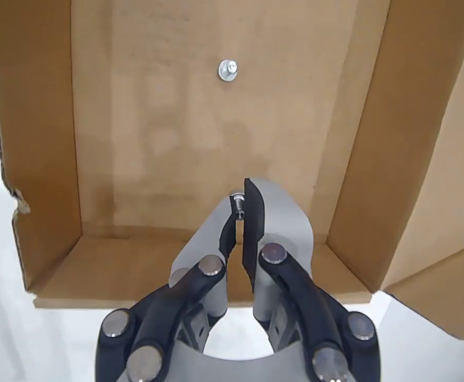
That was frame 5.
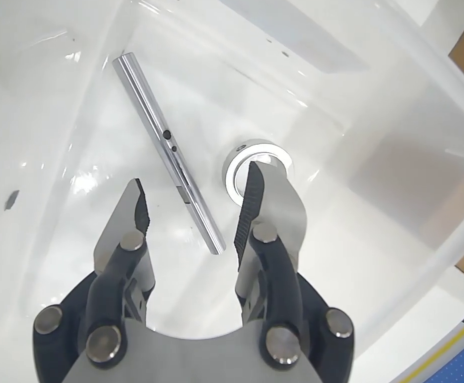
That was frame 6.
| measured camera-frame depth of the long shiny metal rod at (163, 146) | 160 millimeters |
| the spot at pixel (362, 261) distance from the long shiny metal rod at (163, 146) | 223 millimeters |
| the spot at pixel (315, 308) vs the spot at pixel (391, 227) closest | The spot at pixel (315, 308) |
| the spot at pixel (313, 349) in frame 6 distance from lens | 69 millimeters |
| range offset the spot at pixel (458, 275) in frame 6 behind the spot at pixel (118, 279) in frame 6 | 230 millimeters |
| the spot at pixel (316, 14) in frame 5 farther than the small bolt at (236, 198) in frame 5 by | 34 millimeters |
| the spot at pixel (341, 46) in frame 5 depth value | 170 millimeters |
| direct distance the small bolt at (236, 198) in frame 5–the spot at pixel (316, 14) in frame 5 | 141 millimeters |
